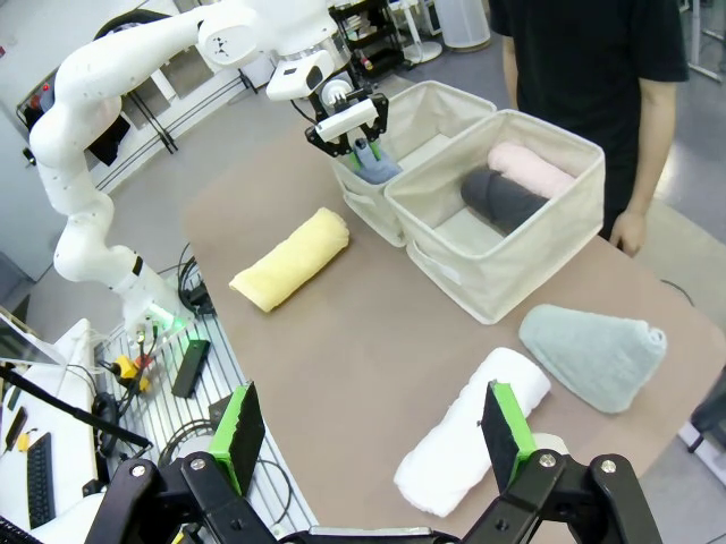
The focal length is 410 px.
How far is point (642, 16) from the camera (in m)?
0.450
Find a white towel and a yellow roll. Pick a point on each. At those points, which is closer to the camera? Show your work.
White towel: at (449, 461), depth ≈ 41.6 cm
Yellow roll: at (298, 257), depth ≈ 71.1 cm
Compare the depths: 41.6 < 71.1
Closer: white towel
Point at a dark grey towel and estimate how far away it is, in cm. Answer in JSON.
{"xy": [495, 197], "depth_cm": 61.6}
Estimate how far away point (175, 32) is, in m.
0.475
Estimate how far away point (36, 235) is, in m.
3.429
